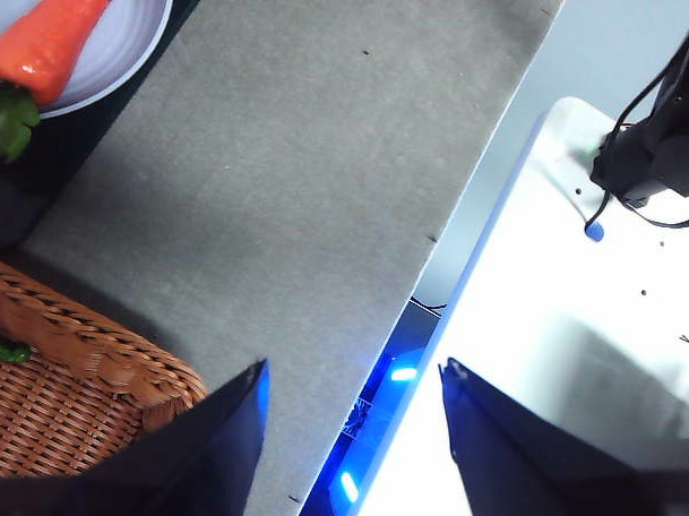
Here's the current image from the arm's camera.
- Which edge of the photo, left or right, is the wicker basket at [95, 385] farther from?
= right
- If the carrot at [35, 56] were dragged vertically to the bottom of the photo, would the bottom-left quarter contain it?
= yes
